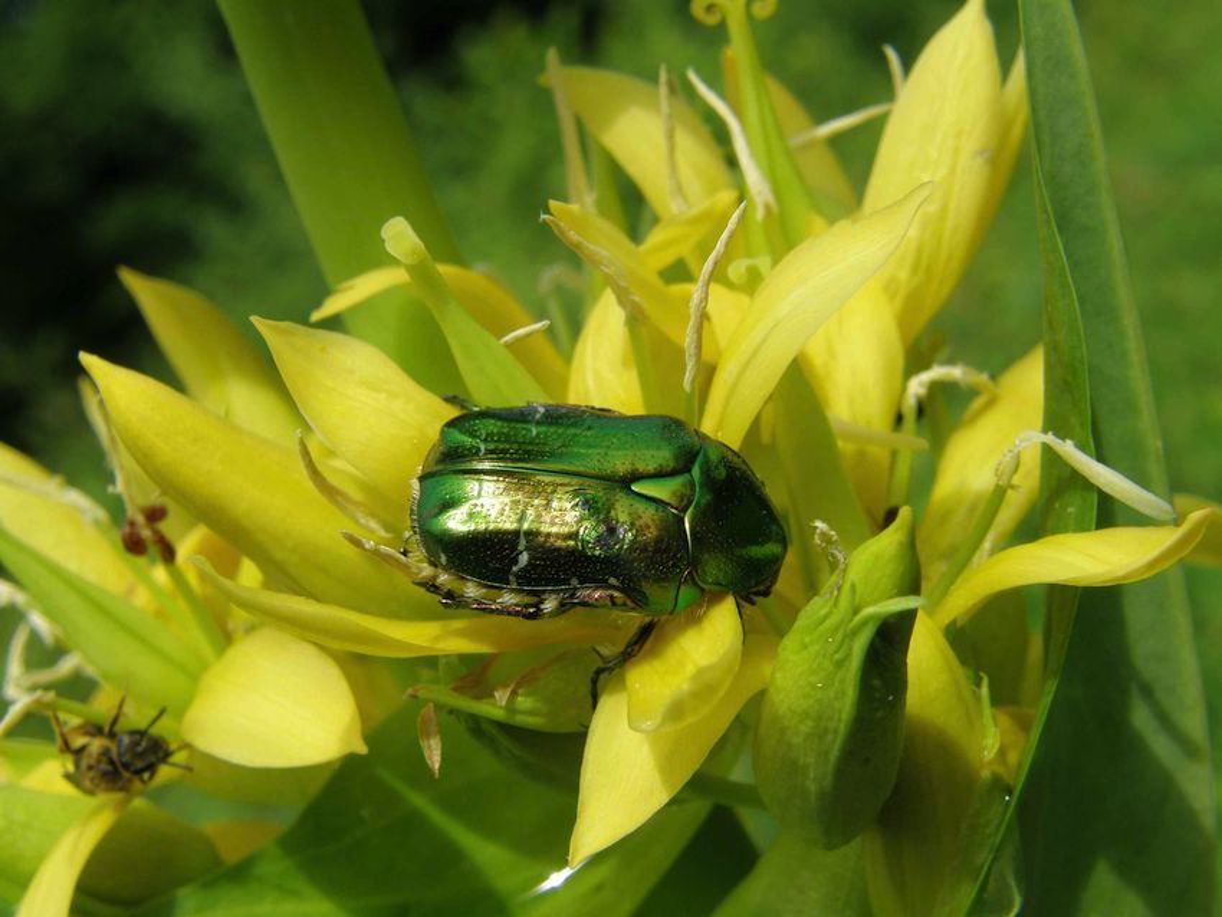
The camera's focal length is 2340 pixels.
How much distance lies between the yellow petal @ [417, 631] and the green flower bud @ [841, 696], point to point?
0.8 in.
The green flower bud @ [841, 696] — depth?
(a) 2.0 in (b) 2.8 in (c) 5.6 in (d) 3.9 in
d
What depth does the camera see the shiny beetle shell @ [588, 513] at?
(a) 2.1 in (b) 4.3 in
b
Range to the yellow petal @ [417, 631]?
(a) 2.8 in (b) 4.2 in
b
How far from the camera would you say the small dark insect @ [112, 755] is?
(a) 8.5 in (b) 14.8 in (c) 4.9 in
c
